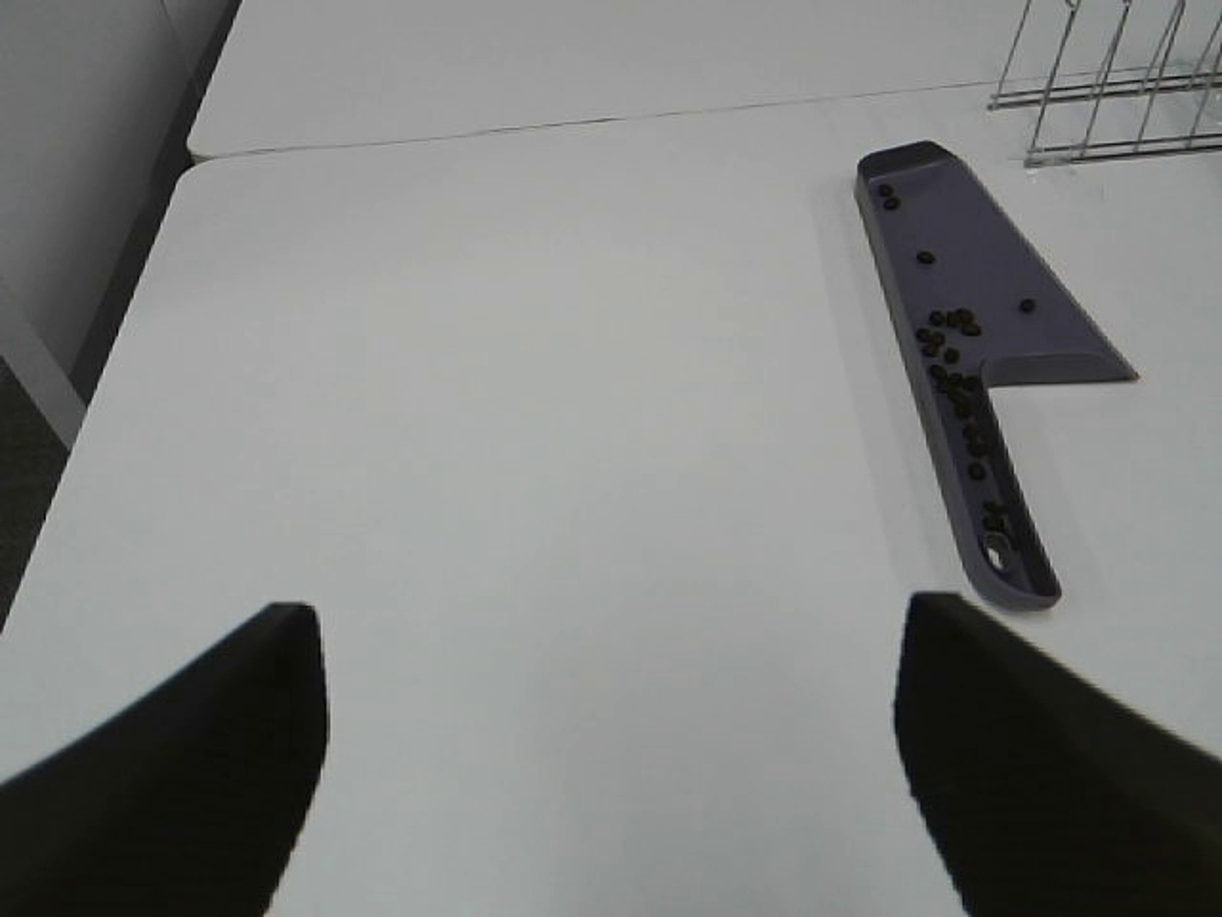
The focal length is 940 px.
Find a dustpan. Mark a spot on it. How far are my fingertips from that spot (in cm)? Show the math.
Where the fingertips would meet: pixel (606, 664), depth ≈ 12.1 cm
Dustpan: pixel (967, 268), depth ≈ 52.3 cm
Forward = object depth - fingertip depth = 52.3 - 12.1 = 40.2 cm
Right of the fingertips ≈ 19.9 cm
Down from the fingertips ≈ -11.4 cm
Straight-line distance = sqrt(forward^2 + right^2 + down^2) = sqrt(40.2^2 + 19.9^2 + (-11.4)^2) = 46.3 cm
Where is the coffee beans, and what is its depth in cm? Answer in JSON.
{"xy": [951, 354], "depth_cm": 48.0}
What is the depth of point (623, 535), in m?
0.435
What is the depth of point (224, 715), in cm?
9.1
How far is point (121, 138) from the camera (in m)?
0.717
